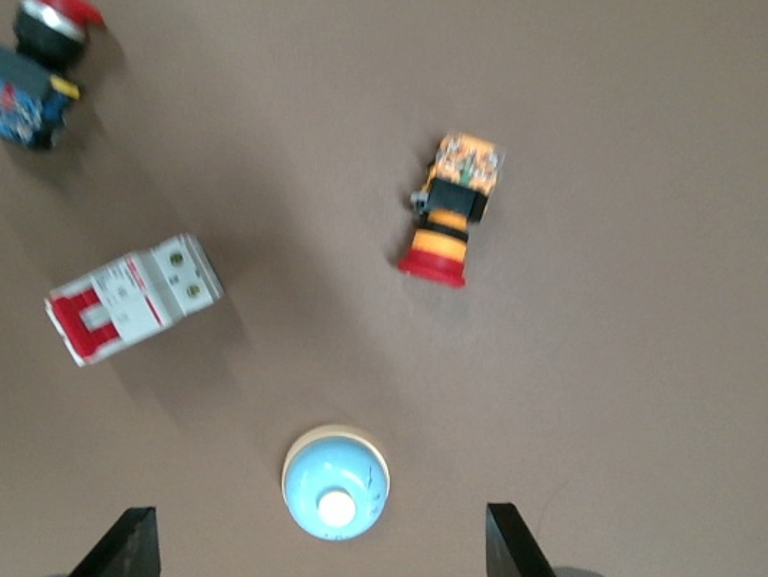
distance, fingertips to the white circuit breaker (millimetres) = 144
